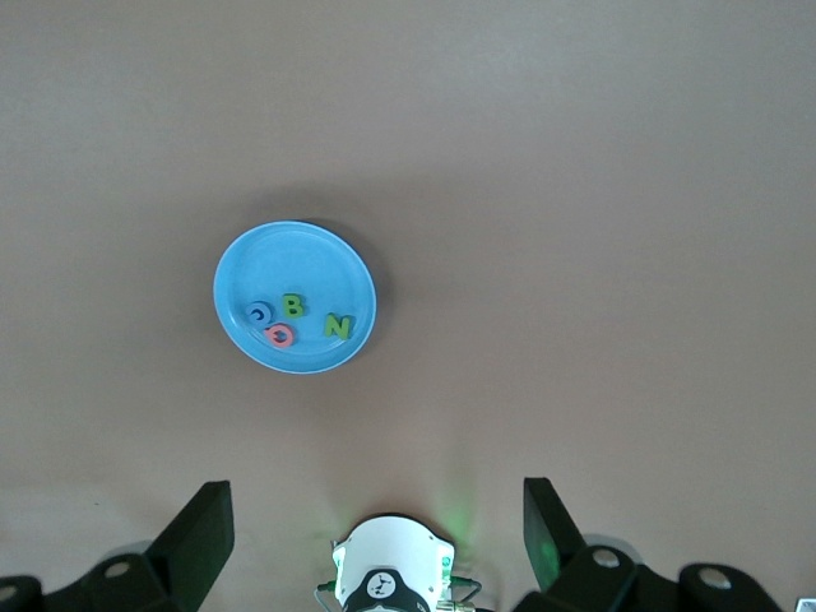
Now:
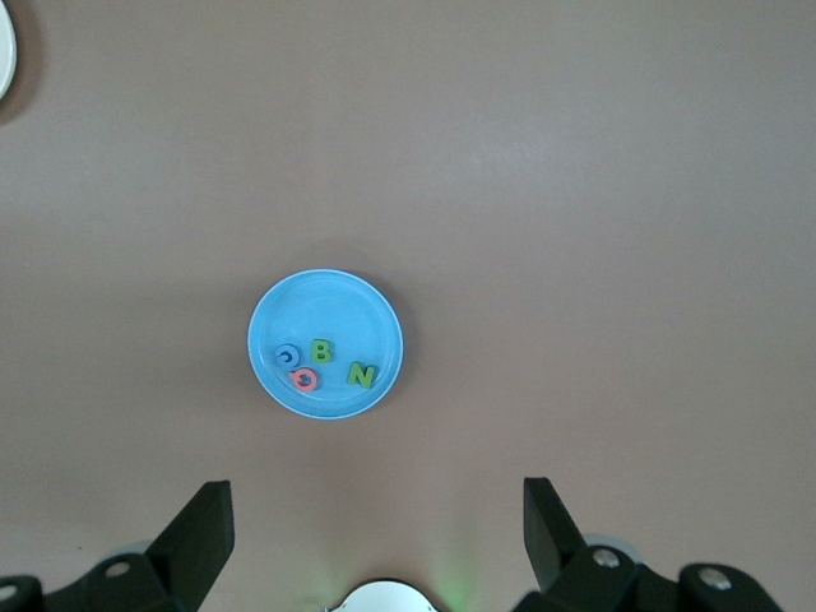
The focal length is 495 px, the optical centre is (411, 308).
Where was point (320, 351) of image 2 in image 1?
[291, 306]
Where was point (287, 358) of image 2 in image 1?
[259, 316]
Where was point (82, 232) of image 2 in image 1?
[23, 203]
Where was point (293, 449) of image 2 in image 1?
[281, 402]
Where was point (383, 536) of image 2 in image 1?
[380, 475]
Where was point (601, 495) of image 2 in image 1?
[595, 424]
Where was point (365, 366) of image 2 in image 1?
[340, 317]
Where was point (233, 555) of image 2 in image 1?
[241, 501]
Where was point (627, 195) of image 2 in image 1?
[613, 104]
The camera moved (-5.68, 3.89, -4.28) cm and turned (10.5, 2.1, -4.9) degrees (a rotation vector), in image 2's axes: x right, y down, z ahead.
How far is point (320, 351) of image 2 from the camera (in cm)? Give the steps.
Same point in image 1: (291, 306)
Lens distortion: small
With the camera's turn undone = (291, 306) rotated by (-10.5, -2.1, 4.9) degrees = (266, 387)
Shift in x = 266 - 320 = -54 px
Pixels from centre = 266 - 411 = -145 px
Depth = (focal length · move right - pixels from centre · move ahead) / shift = (495 · (-5.68) - (-145) · (-4.28)) / (-54) = (-2811.6 - 620.6) / (-54) = -3432.2 / (-54) = 63.6 cm
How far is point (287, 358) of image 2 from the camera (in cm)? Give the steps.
Same point in image 1: (259, 316)
Lens distortion: small
With the camera's turn undone = (259, 316) rotated by (-10.5, -2.1, 4.9) degrees = (232, 394)
Shift in x = 232 - 287 = -55 px
Pixels from centre = 232 - 411 = -179 px
Depth = (focal length · move right - pixels from centre · move ahead) / shift = (495 · (-5.68) - (-179) · (-4.28)) / (-55) = (-2811.6 - 766.12) / (-55) = -3577.72 / (-55) = 65.0 cm
